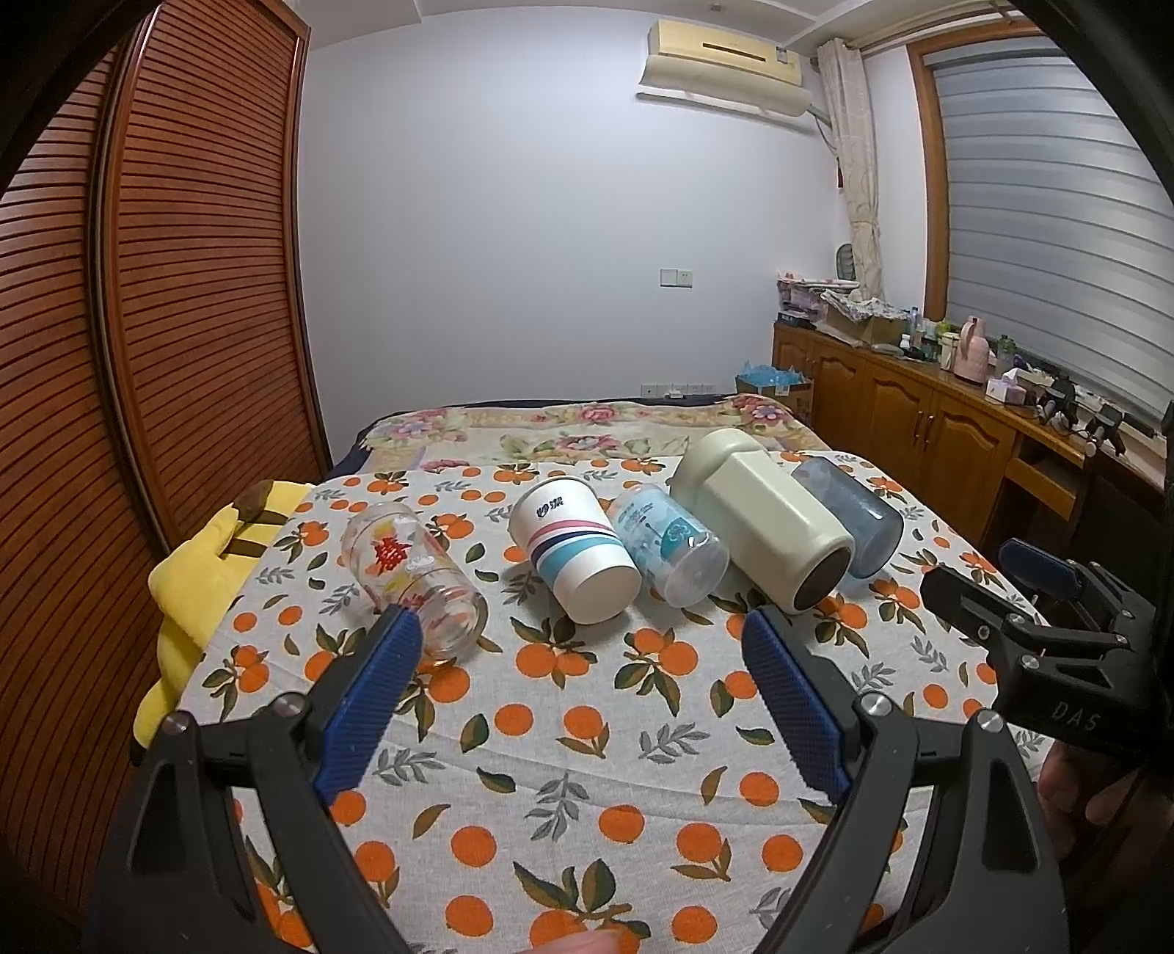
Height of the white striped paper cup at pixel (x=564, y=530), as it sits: 0.065 m.
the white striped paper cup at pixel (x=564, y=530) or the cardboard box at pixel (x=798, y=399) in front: The white striped paper cup.
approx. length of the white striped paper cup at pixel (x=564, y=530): 0.102 m.
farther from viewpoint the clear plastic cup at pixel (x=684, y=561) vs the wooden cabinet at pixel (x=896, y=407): The wooden cabinet.
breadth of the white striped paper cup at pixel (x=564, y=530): 0.056 m.
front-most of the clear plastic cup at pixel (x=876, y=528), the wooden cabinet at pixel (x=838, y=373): The clear plastic cup.
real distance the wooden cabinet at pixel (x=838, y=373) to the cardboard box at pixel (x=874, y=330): 0.283 m.
